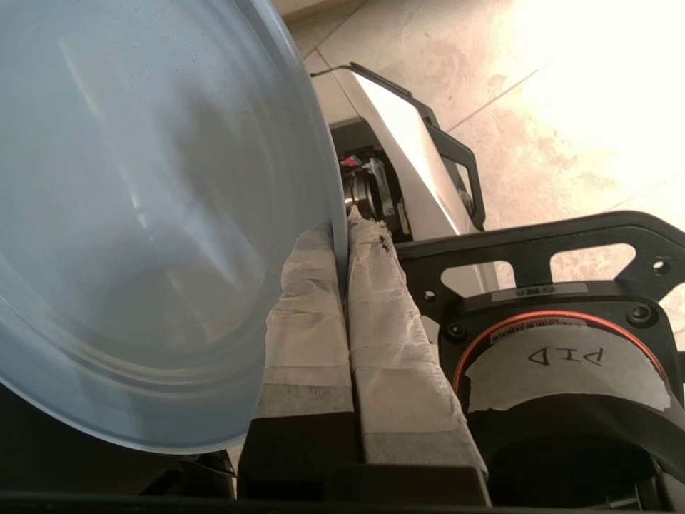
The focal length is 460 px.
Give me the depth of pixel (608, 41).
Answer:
935 millimetres
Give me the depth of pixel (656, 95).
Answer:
955 millimetres
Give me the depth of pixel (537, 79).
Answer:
985 millimetres
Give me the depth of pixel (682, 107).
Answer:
953 millimetres
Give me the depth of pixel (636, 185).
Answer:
1025 millimetres
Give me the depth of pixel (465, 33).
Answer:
981 millimetres
